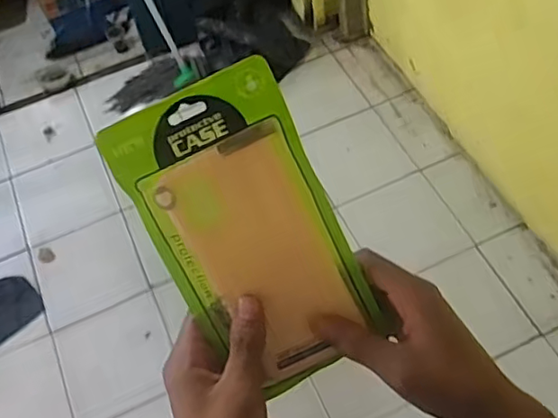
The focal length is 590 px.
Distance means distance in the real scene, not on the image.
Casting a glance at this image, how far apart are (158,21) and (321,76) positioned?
2.022 ft

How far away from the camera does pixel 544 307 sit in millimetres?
1657

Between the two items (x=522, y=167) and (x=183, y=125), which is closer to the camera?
(x=183, y=125)

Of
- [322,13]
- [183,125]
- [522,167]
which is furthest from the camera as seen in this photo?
[322,13]

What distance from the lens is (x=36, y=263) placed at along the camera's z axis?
179.0 cm

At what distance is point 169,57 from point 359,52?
719 mm

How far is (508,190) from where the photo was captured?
1.807 meters

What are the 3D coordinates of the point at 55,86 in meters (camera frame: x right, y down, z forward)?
(-0.843, -0.460, 2.232)

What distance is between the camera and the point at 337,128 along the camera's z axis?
6.610ft

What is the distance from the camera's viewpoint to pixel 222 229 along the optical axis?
372 millimetres

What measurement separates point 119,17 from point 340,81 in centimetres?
90.9

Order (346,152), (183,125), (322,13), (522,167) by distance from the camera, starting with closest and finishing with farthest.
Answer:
1. (183,125)
2. (522,167)
3. (346,152)
4. (322,13)

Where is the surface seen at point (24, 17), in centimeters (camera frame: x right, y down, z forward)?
(-103.5, -77.8, 241.0)

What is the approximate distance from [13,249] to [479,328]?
1413 millimetres

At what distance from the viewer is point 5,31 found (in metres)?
2.395

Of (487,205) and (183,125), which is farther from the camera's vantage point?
(487,205)

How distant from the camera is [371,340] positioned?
381 mm

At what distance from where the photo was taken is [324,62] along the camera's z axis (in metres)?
2.234

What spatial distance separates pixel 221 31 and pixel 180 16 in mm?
204

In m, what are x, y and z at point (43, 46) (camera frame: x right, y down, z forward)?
(-0.962, -0.664, 2.420)

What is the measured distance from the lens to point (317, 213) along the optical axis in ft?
1.245

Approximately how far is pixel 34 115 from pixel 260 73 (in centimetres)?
196.2
